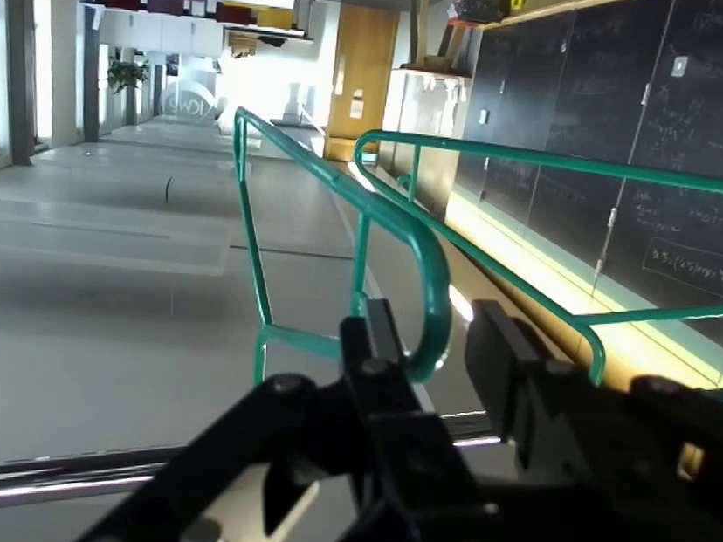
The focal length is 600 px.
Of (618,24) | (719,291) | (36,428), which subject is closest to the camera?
(36,428)

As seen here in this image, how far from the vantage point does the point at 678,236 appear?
2936 mm

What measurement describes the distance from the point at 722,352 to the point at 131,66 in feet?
23.668

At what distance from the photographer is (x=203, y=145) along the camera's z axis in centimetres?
819.4

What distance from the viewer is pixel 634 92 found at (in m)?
3.385

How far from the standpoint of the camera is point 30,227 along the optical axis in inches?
143.06

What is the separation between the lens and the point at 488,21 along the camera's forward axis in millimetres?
5368

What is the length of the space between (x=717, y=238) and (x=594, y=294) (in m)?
0.942

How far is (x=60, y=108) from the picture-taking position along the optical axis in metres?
7.389

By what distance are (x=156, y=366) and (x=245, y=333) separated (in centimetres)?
66.1

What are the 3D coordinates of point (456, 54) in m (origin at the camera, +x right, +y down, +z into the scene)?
(1.137, -2.642, 7.378)

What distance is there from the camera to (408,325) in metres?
3.912

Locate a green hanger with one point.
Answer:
(395, 216)

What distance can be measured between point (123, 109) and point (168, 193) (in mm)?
1877

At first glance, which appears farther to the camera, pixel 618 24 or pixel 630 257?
pixel 618 24

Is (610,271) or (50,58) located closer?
(610,271)

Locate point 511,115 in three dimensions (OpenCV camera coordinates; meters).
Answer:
(1.224, -1.286, 5.044)

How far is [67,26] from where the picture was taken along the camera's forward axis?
718.2 centimetres
